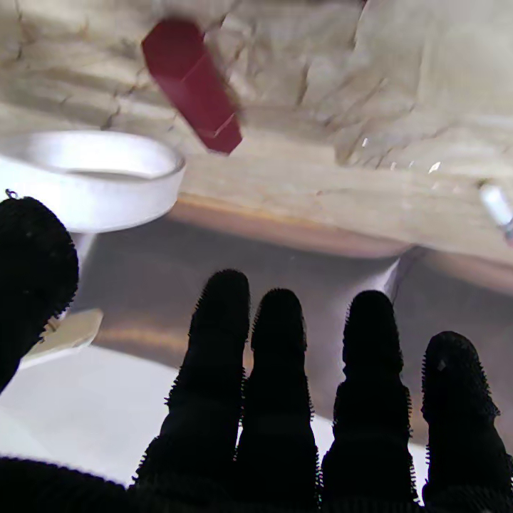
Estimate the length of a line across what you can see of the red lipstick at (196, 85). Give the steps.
True size ≈ 2.4 cm
Edge pixels: (167, 100), (221, 74)
Size in the image = √((221 − 167)² + (100 − 74)²) = 60 px
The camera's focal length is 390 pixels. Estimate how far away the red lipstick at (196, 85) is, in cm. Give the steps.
Distance = focal length × true size ÷ size in the image = 390 × 2.4 ÷ 60 = 15.6 cm
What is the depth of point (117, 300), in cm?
51.0
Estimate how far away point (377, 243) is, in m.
0.476
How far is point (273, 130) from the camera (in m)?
0.215
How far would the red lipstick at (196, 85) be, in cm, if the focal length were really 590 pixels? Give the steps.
Distance = focal length × true size ÷ size in the image = 590 × 2.4 ÷ 60 = 23.6 cm
